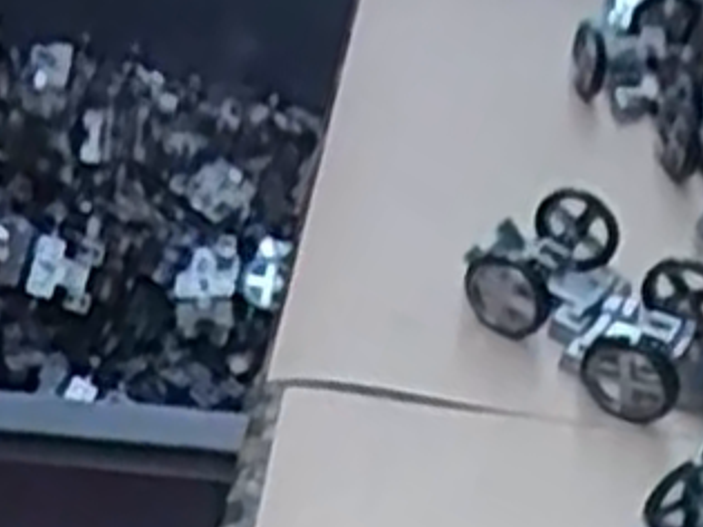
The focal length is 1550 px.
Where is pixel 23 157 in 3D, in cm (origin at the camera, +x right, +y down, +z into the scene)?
(-17.4, -5.7, 81.5)

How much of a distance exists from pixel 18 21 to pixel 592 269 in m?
0.509

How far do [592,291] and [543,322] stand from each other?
0.024 metres

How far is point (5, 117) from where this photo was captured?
82.8 centimetres

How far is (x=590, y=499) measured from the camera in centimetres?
41.5

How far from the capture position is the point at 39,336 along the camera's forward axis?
723mm

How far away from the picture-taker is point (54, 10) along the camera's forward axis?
0.906 m

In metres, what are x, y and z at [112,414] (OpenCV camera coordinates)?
(-0.094, 0.059, 0.604)

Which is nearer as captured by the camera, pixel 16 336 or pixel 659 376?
pixel 659 376

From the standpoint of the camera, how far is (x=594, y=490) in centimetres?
41.7

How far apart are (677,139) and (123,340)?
31.7cm

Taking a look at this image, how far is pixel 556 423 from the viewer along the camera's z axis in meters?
0.442

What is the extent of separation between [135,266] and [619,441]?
0.376 metres

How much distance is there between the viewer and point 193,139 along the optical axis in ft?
2.746

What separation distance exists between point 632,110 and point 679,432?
0.549 feet

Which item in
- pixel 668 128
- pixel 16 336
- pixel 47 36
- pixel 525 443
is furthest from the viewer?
pixel 47 36

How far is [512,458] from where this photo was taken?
1.415 feet

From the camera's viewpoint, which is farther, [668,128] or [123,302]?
[123,302]

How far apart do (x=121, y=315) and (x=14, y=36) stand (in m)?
0.230

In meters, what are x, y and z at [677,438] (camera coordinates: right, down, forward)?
(0.090, 0.049, 0.441)

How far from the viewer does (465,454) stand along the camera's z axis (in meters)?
0.436

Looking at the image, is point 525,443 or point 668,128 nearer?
point 525,443

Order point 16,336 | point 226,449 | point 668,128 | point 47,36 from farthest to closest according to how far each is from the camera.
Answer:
point 47,36 → point 16,336 → point 226,449 → point 668,128
